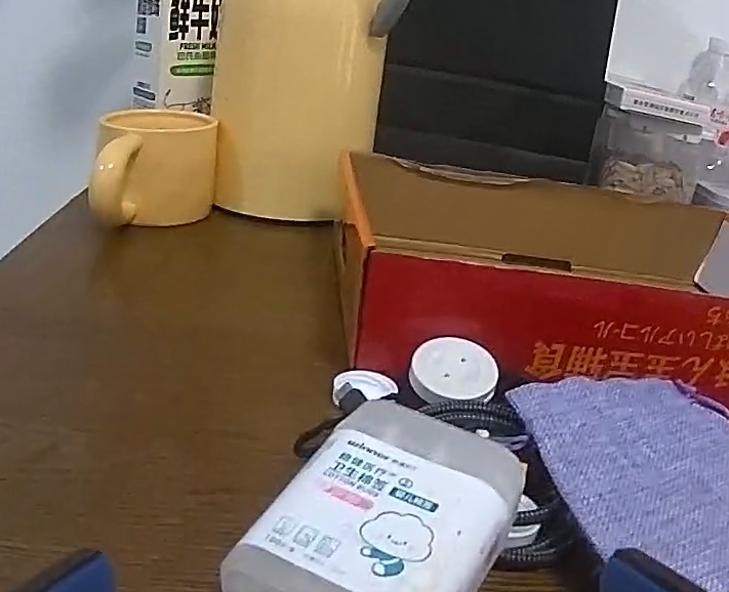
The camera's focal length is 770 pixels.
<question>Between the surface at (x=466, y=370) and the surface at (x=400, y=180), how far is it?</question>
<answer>Roughly 25.1 cm.</answer>
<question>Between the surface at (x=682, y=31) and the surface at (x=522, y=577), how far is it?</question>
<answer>Roughly 74.7 cm.</answer>
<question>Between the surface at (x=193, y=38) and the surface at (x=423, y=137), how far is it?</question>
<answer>Roughly 24.3 cm.</answer>
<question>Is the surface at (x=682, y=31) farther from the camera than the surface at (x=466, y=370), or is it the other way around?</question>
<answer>The surface at (x=682, y=31) is the farther one.</answer>
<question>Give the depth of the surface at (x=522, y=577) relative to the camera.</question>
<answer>Depth: 26.4 cm.</answer>
